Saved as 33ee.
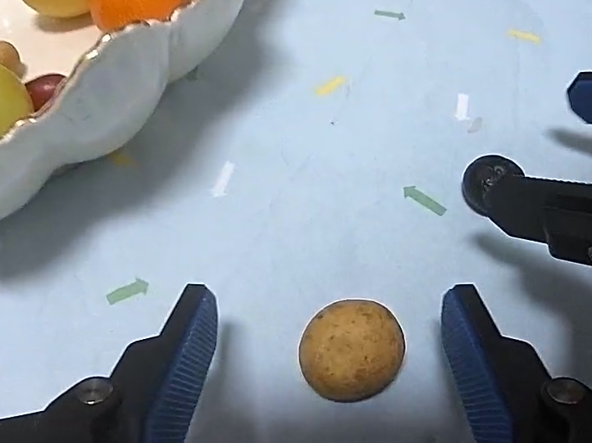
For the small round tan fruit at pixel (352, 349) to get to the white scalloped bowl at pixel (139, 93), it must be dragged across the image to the left.
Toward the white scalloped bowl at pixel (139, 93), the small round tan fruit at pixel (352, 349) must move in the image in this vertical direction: up.
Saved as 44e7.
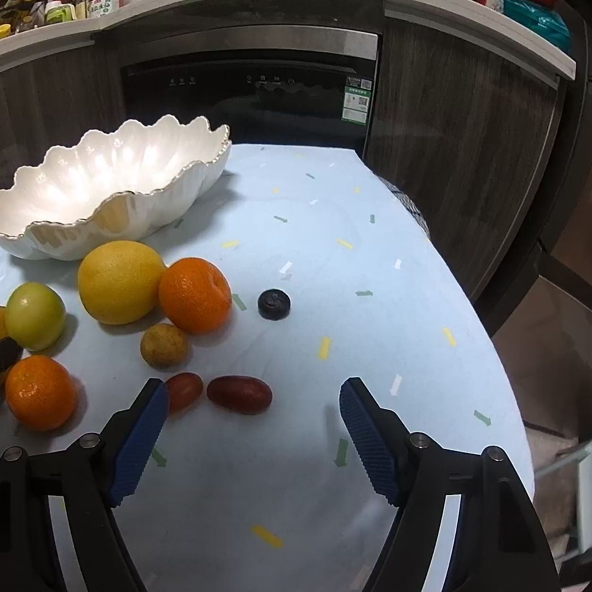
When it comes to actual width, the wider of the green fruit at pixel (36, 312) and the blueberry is the green fruit.
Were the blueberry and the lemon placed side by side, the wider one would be the lemon.
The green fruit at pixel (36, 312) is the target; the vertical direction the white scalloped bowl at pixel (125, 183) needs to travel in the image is down.
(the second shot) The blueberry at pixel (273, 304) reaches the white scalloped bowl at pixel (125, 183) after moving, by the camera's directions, 17.7 cm left, 15.5 cm up and 14.1 cm forward.
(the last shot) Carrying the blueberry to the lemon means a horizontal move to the left in the frame.
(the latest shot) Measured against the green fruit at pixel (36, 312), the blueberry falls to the right in the image.
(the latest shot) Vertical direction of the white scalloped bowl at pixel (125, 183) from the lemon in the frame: up
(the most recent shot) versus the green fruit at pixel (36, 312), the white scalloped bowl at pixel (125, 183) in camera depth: farther
